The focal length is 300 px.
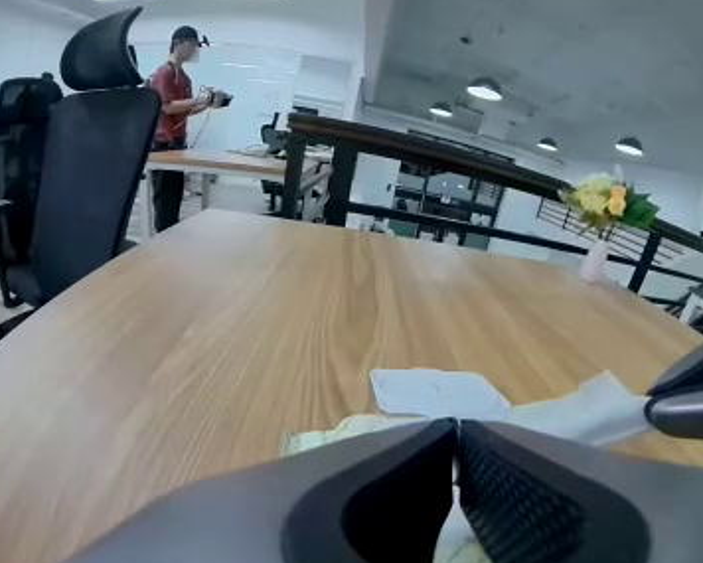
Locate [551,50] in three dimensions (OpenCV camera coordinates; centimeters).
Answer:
(266.8, -349.3, 301.0)

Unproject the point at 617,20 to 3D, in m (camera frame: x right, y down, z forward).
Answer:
(2.771, -3.139, 1.824)

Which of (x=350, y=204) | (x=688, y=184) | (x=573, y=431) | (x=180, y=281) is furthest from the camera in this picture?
(x=688, y=184)

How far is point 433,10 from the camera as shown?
10.659 ft

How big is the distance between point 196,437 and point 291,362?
108mm

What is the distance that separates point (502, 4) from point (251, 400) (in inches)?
184.06

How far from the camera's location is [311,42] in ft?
13.750

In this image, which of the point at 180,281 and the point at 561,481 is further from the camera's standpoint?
the point at 180,281

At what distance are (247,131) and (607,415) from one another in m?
5.540

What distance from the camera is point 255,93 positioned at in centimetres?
451.3

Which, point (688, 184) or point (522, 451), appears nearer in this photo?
point (522, 451)

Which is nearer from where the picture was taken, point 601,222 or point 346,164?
point 601,222

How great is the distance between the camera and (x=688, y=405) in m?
0.089

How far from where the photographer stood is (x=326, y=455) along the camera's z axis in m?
0.079

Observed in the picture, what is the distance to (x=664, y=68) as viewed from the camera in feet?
6.405

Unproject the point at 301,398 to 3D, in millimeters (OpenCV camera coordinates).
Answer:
(-45, 96, 250)

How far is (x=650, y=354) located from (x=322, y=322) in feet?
1.738

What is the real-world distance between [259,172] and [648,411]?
1.851m

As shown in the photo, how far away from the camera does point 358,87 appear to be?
4.594m

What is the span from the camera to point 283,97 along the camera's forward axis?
15.119ft

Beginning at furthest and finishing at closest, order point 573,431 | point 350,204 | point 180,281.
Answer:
point 350,204, point 180,281, point 573,431

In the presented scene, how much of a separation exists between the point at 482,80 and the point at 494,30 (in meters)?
0.851

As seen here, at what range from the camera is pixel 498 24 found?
9.918 feet
